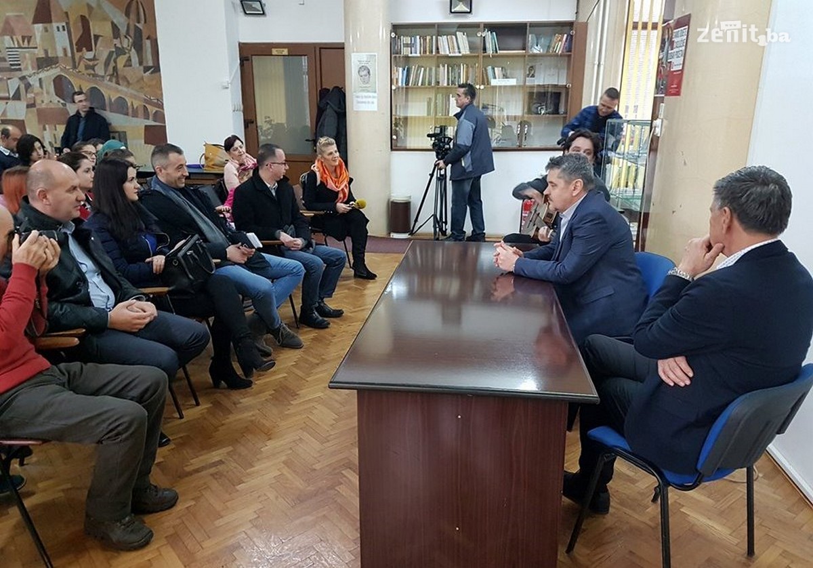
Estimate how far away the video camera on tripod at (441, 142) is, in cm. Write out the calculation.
Endpoints: (434, 127), (447, 154)
Actual size ≈ 34.2 cm
Apparent size = sqrt((447 - 434)^2 + (154 - 127)^2) = 30 px
Focal length ≈ 580 px
Distance = focal length * actual size / apparent size = 580 * 34.2 / 30 = 661.2 cm
